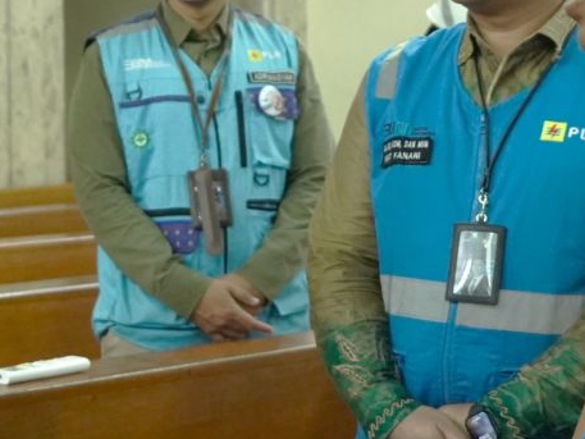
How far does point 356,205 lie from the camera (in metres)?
2.44

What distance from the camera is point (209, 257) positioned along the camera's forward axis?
3728 millimetres

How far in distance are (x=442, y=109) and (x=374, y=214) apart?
0.61 feet

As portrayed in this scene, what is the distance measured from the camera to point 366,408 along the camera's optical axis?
229 cm

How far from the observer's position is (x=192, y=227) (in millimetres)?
3708

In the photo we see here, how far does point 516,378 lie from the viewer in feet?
7.20

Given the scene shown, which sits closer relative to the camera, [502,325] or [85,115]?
[502,325]

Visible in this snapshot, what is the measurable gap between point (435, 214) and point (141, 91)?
61.8 inches

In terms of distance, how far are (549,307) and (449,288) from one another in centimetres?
13

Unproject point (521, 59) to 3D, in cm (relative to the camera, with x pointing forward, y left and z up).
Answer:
(231, -31, 22)

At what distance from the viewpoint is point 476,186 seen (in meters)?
2.27

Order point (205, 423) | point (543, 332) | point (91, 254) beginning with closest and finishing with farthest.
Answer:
point (543, 332) → point (205, 423) → point (91, 254)

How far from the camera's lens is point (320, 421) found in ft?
11.5

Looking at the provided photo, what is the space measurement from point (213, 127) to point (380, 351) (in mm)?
1470

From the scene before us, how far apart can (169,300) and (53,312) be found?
89cm

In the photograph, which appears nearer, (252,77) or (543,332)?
(543,332)

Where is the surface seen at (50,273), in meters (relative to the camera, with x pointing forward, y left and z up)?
(5.22, 0.75, -0.17)

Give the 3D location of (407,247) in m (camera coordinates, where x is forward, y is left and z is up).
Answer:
(2.32, -0.16, -0.04)

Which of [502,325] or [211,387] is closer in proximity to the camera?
[502,325]

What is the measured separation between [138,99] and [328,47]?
5.87 meters

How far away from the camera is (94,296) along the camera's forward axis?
446 centimetres

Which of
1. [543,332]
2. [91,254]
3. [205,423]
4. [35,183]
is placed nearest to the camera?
[543,332]

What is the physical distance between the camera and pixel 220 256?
12.2 ft
